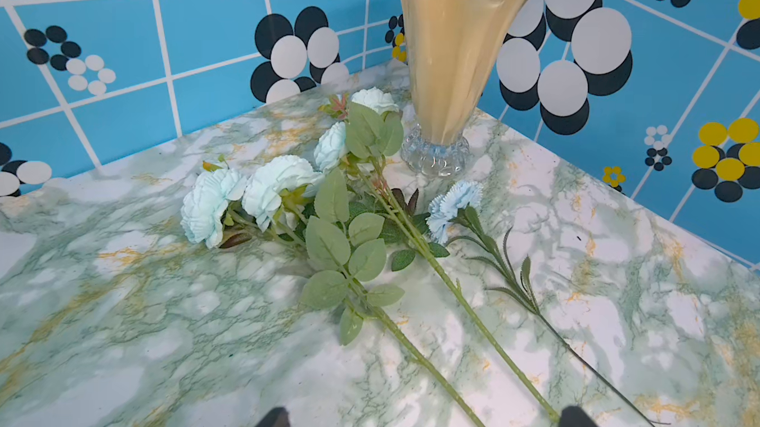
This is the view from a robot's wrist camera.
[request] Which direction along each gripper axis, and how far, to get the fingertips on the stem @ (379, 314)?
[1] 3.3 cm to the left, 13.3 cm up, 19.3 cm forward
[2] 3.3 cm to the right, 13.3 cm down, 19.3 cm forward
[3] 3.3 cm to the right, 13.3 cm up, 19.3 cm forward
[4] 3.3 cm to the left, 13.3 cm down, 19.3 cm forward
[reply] 4
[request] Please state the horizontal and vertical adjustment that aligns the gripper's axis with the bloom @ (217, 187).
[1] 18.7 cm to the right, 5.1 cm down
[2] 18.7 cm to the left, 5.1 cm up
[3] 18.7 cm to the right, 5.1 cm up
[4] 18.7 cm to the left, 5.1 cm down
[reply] 4
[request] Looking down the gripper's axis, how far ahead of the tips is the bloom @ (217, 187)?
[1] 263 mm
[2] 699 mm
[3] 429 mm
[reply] 1
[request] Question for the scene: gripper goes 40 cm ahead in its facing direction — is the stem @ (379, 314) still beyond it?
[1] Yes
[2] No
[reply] 2
